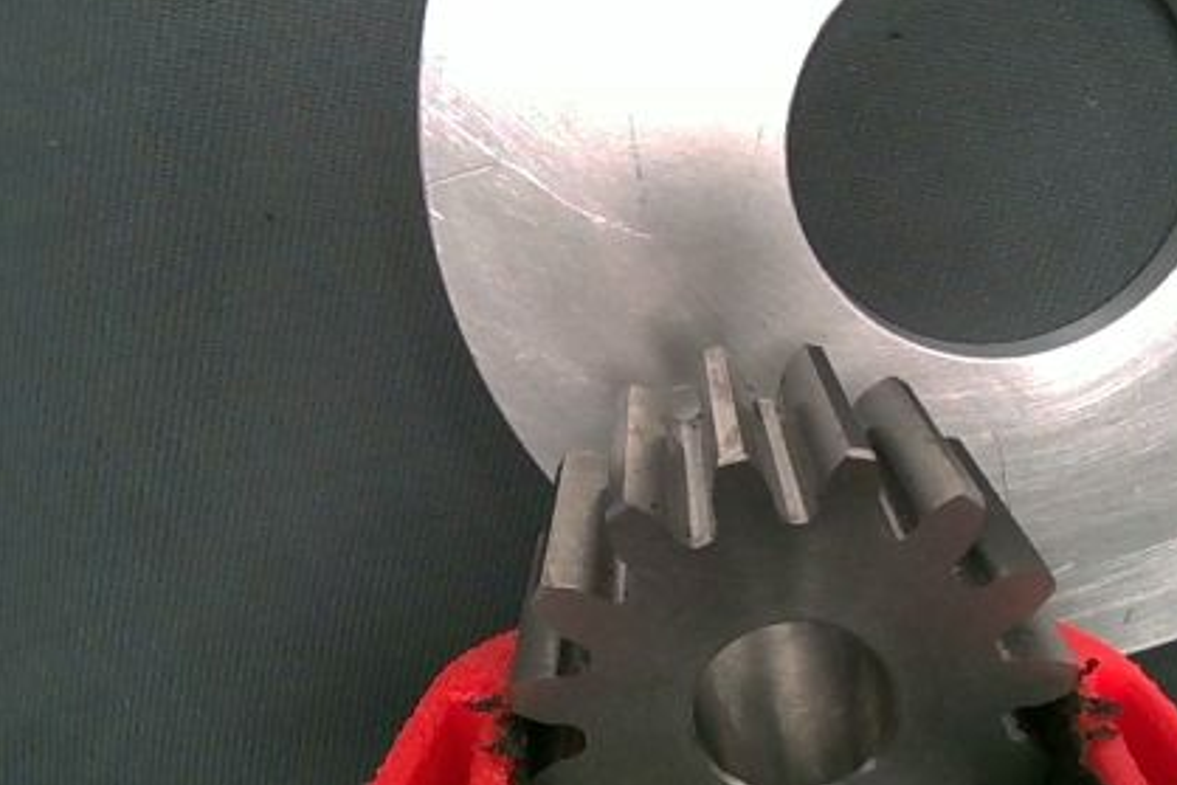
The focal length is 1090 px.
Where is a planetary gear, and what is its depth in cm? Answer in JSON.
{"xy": [775, 575], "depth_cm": 7.6}
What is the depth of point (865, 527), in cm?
7.4
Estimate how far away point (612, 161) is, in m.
0.113
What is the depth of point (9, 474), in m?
0.129
